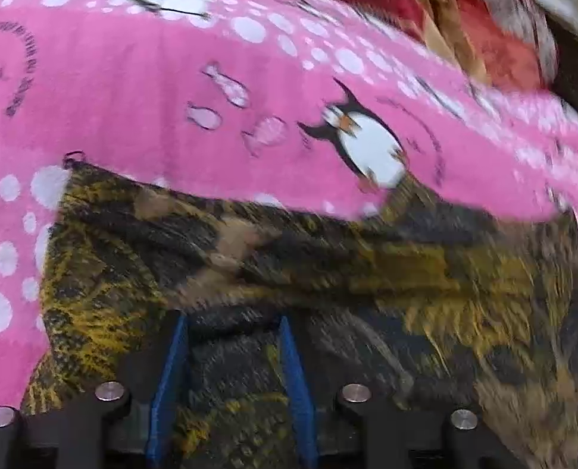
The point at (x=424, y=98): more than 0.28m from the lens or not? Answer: no
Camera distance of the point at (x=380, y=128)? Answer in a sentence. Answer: The estimated depth of the point at (x=380, y=128) from the camera is 0.166m.
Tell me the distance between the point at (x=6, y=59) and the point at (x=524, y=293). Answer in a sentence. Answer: Going straight from the point at (x=6, y=59) to the point at (x=524, y=293) covers 0.254m.
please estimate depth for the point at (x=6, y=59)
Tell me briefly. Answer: The scene depth at the point at (x=6, y=59) is 0.101m.
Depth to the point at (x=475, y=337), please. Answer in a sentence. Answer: The distance from the camera to the point at (x=475, y=337) is 0.131m.
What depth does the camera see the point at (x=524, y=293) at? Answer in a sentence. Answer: The z-distance from the camera to the point at (x=524, y=293) is 0.153m.
